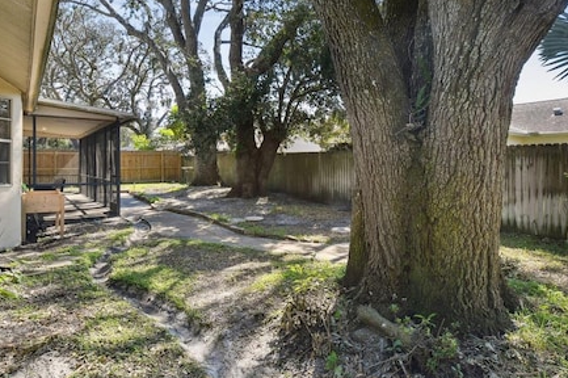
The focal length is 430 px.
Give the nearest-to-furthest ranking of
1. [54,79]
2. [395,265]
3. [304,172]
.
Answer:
[395,265] → [304,172] → [54,79]

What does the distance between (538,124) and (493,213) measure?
15950mm

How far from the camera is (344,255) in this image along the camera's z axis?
627cm

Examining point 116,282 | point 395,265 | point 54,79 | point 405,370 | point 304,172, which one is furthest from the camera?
point 54,79

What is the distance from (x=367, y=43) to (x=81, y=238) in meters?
6.71

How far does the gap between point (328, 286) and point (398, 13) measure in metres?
2.46

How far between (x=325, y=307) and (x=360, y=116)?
60.5 inches

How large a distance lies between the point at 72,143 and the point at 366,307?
3580 cm

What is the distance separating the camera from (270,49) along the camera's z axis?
12.4 meters

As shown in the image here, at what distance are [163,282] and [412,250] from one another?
9.81 feet

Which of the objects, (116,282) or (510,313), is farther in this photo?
(116,282)

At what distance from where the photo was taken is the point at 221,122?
12660 mm

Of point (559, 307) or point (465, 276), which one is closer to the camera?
point (465, 276)

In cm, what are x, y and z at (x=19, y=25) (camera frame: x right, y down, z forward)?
(-263, -163, 416)

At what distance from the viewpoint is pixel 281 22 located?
42.0ft

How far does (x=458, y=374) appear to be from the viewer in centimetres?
262

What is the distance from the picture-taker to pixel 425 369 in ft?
8.87

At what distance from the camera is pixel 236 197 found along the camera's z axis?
545 inches

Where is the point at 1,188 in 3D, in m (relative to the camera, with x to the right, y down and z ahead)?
(-4.56, -0.02, 6.91)

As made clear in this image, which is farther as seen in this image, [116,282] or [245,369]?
[116,282]

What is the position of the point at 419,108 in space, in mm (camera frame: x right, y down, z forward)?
(995, -598, 3111)

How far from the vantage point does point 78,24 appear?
2745 cm

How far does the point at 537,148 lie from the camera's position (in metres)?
7.37
